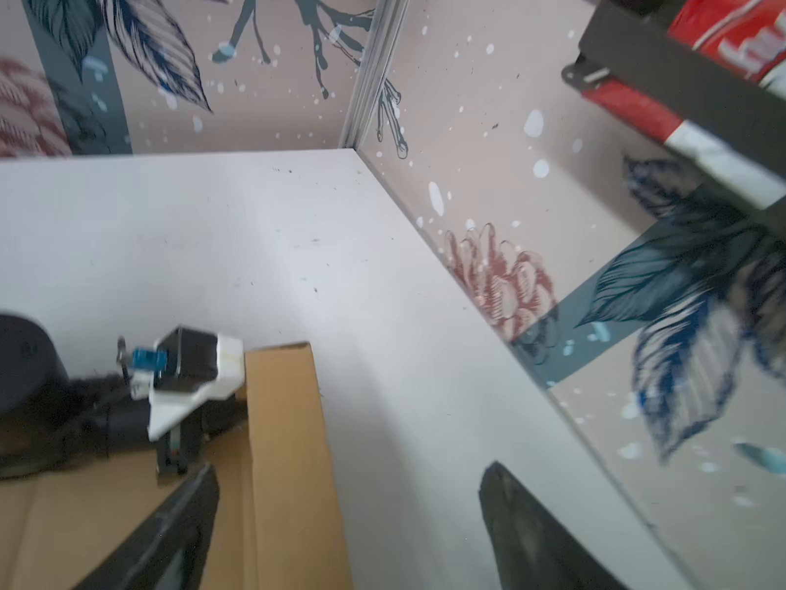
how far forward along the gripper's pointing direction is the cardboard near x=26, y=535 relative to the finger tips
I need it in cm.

8.7

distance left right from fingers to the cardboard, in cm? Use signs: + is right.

-25.5

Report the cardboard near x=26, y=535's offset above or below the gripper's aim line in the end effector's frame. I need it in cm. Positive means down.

18.8

